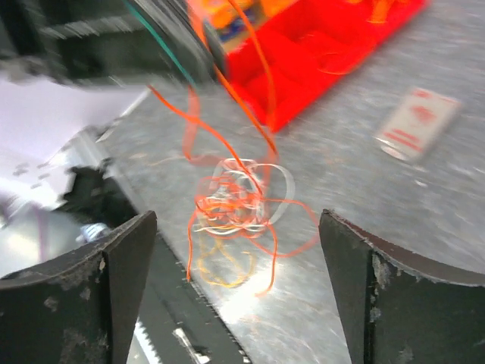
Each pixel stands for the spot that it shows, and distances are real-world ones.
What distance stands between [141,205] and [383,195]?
444 mm

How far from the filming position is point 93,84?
0.142m

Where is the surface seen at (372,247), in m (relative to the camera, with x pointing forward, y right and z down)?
(0.096, 0.043, 0.021)

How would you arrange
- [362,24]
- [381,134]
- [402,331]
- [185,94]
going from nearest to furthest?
1. [402,331]
2. [381,134]
3. [362,24]
4. [185,94]

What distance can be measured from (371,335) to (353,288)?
17 mm

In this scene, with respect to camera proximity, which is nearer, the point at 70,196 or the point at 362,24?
the point at 70,196

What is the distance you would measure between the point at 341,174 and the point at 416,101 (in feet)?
0.522

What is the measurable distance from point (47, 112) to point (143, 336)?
545 mm

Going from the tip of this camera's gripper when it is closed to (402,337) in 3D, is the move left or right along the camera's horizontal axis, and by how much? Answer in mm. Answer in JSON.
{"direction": "right", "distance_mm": 44}

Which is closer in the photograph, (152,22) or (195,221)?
(152,22)

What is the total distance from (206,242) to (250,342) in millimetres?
171

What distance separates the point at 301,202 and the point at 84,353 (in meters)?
0.424

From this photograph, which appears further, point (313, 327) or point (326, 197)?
point (326, 197)

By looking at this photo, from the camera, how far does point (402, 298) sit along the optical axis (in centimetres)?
7.6

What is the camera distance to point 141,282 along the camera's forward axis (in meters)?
0.128

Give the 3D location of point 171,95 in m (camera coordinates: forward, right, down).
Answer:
(0.704, -0.166, -0.206)

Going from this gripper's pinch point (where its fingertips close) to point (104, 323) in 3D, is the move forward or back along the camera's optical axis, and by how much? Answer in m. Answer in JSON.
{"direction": "back", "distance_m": 0.055}

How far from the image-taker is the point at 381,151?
0.468 meters

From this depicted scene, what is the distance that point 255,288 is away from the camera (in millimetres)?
452

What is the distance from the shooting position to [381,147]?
18.49 inches

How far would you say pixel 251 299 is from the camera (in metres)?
0.447

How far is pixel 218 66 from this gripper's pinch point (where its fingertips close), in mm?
73

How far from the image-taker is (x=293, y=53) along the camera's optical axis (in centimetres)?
50.9

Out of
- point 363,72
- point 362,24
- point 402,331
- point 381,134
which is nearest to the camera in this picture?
point 402,331

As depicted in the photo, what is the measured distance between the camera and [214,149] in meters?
0.590

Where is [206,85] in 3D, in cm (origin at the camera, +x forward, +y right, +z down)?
(11.0, -1.3, -3.6)

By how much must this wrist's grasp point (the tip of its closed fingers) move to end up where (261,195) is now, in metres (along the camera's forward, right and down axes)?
(0.362, 0.038, 0.004)
